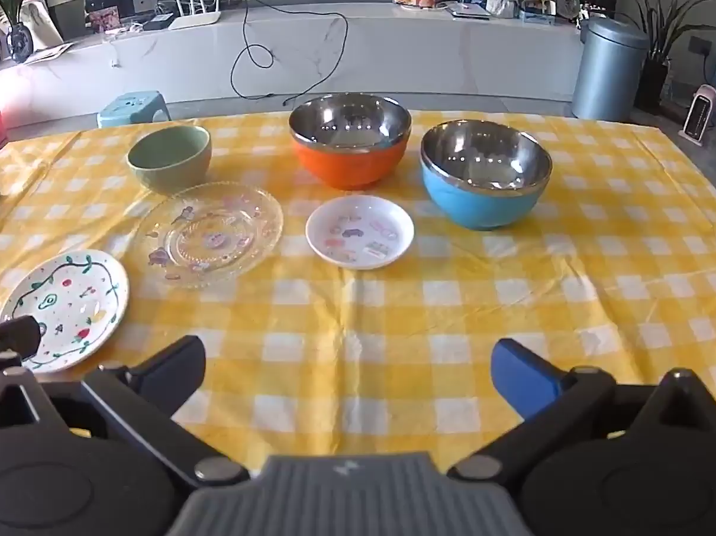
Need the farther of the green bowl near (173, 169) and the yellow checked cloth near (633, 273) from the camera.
The green bowl
